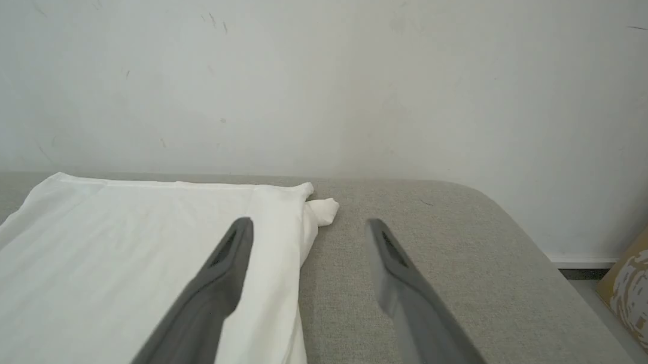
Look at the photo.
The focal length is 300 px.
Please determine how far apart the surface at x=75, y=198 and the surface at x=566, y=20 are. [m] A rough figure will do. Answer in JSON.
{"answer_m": 0.74}
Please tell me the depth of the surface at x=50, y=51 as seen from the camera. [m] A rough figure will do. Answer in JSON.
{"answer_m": 0.46}
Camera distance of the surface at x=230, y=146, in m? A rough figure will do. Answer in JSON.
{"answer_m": 0.56}
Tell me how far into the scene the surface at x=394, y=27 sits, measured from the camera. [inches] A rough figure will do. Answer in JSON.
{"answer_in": 18}
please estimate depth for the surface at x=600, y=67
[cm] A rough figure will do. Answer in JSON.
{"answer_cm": 49}
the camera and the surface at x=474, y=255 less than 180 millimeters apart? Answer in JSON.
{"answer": false}
